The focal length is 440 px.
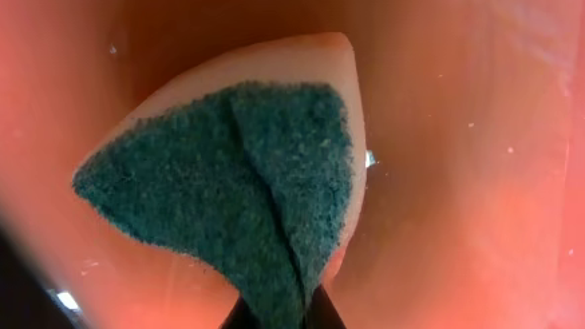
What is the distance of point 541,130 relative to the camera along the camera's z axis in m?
0.11

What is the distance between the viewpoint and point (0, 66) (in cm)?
9.0

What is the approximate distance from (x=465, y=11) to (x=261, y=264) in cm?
6.7

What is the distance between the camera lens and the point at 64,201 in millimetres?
109

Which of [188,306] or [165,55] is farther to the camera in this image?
[188,306]

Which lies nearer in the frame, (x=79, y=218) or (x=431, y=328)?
(x=79, y=218)

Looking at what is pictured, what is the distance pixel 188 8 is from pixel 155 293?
0.281 feet

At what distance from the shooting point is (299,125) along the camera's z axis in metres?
0.07

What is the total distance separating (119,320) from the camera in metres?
0.14

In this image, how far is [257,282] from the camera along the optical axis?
0.238 ft

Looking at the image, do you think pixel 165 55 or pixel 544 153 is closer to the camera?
pixel 165 55

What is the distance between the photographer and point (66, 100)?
0.10 m

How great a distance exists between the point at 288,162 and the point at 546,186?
0.09 m

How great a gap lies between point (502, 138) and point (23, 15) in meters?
0.11

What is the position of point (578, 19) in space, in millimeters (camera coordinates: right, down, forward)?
(62, -32, 94)

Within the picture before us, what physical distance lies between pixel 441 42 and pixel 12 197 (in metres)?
0.11

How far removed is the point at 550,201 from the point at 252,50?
9.3 cm

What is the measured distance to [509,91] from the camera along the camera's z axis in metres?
0.10

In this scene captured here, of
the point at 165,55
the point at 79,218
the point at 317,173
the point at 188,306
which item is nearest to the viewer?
the point at 317,173

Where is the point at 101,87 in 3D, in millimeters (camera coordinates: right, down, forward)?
(-43, -17, 95)

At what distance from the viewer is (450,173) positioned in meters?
0.11

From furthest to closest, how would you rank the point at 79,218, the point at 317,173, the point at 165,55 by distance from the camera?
the point at 79,218 > the point at 165,55 > the point at 317,173

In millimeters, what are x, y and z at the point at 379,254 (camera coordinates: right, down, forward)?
(25, 26, 129)
